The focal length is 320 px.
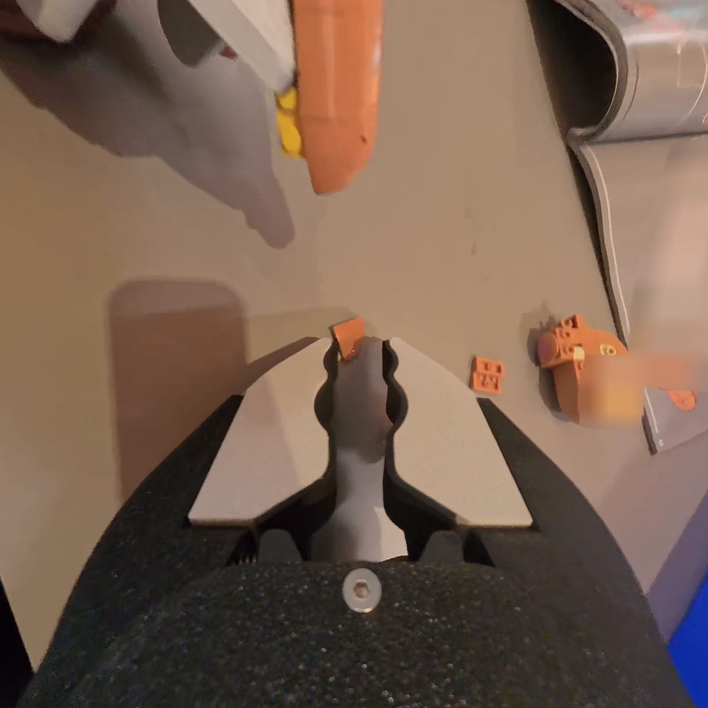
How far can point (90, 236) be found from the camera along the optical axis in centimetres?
13.1

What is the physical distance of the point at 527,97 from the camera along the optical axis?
19.1cm

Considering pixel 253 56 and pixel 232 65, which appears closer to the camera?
pixel 253 56

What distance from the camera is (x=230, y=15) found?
0.062 m

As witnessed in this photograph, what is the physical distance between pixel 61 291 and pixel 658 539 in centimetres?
32.4

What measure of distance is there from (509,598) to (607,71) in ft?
0.982

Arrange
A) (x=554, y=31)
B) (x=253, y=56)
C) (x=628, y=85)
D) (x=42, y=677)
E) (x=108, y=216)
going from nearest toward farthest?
(x=42, y=677)
(x=253, y=56)
(x=108, y=216)
(x=628, y=85)
(x=554, y=31)

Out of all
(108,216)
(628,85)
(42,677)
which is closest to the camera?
(42,677)

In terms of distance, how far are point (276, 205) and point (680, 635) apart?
320 mm

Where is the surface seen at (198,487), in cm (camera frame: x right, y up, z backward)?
(-3.3, -2.8, -6.8)

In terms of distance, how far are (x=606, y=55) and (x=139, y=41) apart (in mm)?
263

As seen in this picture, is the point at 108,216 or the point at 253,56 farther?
the point at 108,216

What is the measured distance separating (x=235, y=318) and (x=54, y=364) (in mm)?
66

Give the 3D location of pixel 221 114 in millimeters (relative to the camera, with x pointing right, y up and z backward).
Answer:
(-58, 105, -148)

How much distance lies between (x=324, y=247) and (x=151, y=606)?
0.451 feet

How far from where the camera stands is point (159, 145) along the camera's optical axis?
14.0 centimetres

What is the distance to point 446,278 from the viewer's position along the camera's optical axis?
0.548ft

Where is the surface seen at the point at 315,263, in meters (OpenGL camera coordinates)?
(-0.018, 0.041, -0.151)

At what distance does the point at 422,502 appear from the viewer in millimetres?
66

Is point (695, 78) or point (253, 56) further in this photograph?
point (695, 78)

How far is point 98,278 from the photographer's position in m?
0.130

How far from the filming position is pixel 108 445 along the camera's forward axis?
12.4 cm

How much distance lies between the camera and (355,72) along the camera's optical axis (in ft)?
0.225
